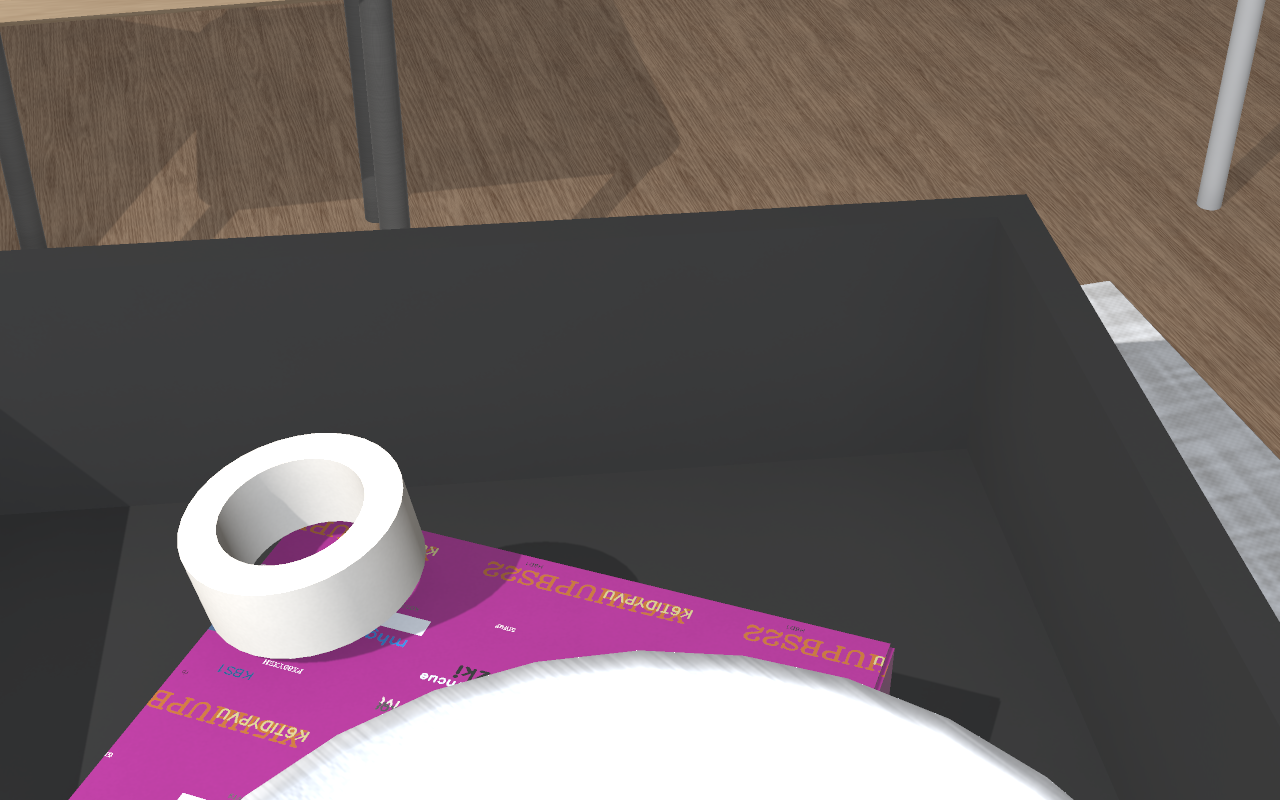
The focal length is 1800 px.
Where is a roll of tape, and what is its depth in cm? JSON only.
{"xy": [318, 584], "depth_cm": 36.0}
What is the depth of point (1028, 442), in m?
0.434
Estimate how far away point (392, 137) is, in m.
1.583
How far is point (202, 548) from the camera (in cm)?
37.4
